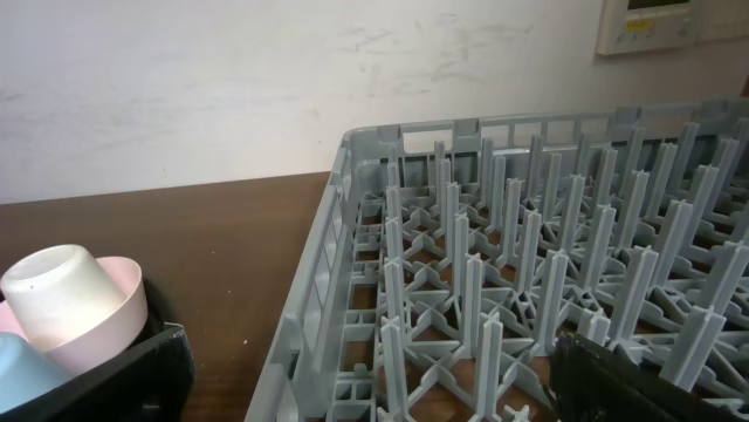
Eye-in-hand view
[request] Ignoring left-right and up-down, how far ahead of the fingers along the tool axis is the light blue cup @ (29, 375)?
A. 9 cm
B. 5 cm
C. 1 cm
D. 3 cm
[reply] A. 9 cm
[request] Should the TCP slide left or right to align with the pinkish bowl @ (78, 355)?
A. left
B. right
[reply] A. left
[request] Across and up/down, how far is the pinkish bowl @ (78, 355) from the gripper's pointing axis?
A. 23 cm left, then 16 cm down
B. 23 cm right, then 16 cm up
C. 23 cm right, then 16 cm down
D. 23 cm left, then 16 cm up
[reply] A. 23 cm left, then 16 cm down
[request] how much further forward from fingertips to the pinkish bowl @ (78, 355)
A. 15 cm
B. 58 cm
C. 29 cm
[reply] A. 15 cm
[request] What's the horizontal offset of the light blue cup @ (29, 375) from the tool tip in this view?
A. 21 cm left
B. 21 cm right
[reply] A. 21 cm left
